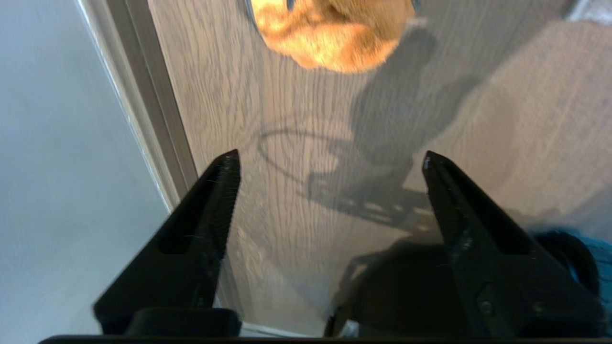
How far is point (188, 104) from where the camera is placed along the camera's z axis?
42.0 cm

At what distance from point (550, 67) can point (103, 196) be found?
0.490 m

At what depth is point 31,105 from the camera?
0.804 ft

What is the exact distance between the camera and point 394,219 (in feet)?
1.736

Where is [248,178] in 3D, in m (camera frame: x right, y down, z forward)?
(-0.093, 0.002, 0.514)

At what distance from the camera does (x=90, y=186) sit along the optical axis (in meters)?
0.325

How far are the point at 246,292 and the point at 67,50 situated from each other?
714 millimetres

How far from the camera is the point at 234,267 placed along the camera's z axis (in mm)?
754

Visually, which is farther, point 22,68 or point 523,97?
point 523,97

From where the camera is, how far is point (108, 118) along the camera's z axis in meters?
0.329

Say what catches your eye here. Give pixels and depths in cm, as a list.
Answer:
- cloth (335, 34): 28.3 cm

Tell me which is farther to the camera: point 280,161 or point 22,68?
point 280,161

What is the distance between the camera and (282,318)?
0.933 metres

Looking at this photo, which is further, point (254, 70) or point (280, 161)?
point (280, 161)

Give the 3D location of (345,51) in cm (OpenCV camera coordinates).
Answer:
(3.8, -12.0, 29.4)

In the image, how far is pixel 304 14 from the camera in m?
0.284

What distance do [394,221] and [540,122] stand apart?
25.6cm

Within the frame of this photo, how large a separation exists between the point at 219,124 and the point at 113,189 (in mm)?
156
